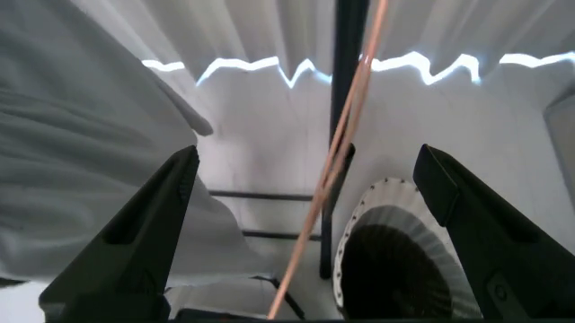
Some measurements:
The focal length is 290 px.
The spot at pixel (296,288) — depth? [centimetres] Round it. Return JSON.
=> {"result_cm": 102}
delta depth the spot at pixel (160,68) vs the spot at pixel (455,33)? [centimetres] Round it. Return JSON.
=> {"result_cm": 34}
What's the depth to the spot at pixel (280,231)? [centimetres] Round it. Return JSON.
=> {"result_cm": 108}
